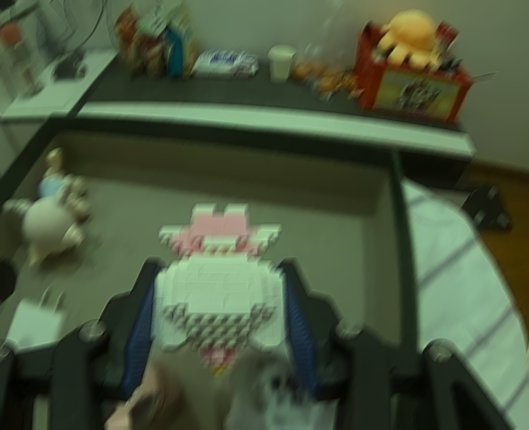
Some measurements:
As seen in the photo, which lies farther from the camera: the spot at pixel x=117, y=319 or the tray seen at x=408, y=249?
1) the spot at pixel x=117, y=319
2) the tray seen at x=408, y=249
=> 2) the tray seen at x=408, y=249
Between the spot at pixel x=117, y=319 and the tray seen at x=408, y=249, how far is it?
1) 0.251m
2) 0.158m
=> 2) 0.158m
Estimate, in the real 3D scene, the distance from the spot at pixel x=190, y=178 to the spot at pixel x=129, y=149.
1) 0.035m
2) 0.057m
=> 2) 0.057m
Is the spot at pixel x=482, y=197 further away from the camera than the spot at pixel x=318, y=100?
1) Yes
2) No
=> 1) Yes
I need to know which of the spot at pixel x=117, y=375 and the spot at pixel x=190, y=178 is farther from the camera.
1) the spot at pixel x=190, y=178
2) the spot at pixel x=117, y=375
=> 1) the spot at pixel x=190, y=178
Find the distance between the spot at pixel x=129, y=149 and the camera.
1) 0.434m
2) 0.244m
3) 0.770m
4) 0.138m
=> 2) 0.244m
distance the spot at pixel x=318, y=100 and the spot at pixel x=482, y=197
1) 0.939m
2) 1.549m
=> 1) 0.939m
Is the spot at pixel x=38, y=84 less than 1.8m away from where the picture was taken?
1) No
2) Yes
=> 2) Yes
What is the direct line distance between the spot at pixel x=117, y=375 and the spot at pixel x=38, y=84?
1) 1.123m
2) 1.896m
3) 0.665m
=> 1) 1.123m
